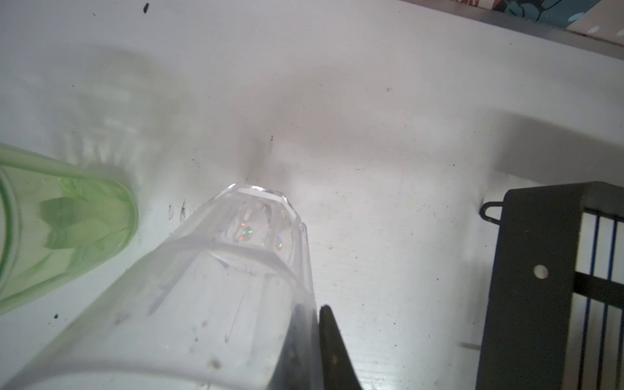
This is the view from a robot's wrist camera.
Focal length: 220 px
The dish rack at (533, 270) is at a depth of 148 millimeters.
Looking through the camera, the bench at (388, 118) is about 200 millimeters away.
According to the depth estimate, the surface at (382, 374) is 185 millimeters from the camera.
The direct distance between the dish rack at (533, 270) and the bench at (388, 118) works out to 147 millimeters.
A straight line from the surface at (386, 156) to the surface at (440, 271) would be 108 millimeters long.
